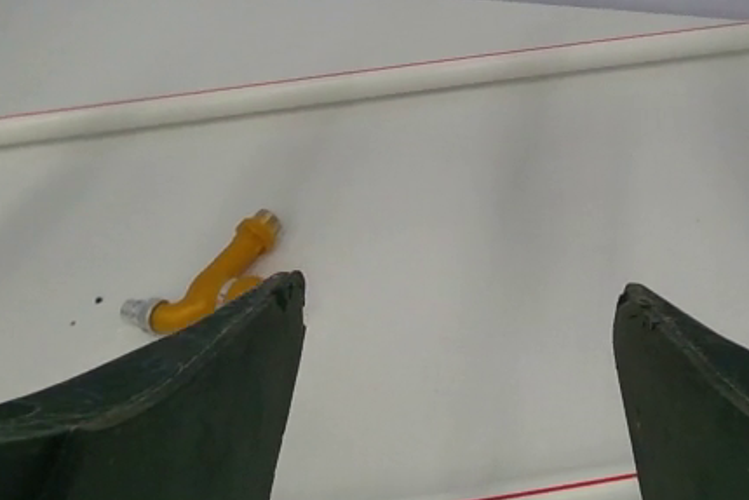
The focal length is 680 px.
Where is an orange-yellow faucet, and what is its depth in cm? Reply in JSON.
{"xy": [223, 281], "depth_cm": 43.4}
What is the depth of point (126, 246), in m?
0.49
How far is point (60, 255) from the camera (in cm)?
48.4
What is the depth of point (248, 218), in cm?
47.4
